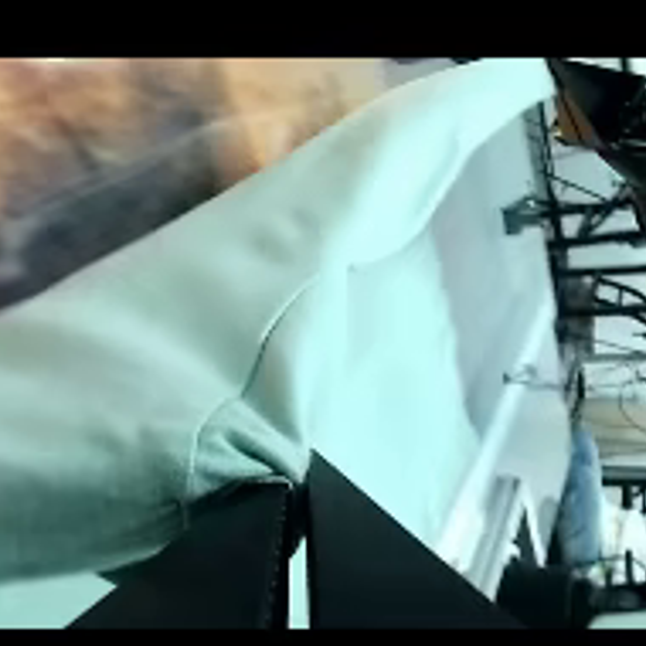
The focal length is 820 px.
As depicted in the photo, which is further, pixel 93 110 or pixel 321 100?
pixel 321 100

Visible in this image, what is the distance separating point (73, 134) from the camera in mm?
351

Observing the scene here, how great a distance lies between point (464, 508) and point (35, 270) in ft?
1.87

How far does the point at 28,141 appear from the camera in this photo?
0.33 metres

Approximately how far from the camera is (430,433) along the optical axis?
2.460 ft

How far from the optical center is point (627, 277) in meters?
2.99

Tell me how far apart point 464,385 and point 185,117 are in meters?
0.50

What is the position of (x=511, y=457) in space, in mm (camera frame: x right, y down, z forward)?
(226, 161, 982)

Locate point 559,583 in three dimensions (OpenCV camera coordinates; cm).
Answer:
(23.0, 25.3, 79.1)

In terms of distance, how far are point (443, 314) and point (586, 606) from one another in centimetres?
31.0

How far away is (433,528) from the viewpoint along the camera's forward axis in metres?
0.74

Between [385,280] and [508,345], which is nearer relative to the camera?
[385,280]

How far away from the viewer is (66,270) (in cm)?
34.0

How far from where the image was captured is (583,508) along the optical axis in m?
2.44

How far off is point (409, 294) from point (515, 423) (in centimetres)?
36.6

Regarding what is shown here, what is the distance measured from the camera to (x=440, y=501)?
0.76 m

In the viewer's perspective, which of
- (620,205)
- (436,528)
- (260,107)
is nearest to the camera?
(260,107)

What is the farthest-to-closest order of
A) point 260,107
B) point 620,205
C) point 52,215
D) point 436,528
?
point 620,205 → point 436,528 → point 260,107 → point 52,215

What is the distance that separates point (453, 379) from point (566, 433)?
1.767ft

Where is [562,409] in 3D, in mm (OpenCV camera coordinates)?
(367, 133, 1261)

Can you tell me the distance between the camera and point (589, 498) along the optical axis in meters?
2.46

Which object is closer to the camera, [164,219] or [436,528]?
[164,219]

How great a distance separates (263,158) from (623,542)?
1741 millimetres
